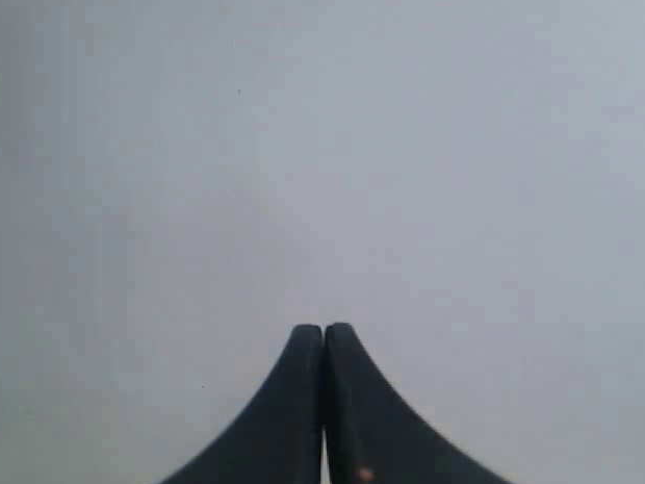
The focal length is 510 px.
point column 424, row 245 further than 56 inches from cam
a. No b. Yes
a
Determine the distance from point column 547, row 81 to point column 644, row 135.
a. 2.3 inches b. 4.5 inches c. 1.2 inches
b
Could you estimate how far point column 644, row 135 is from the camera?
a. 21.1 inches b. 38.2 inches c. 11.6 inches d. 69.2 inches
a
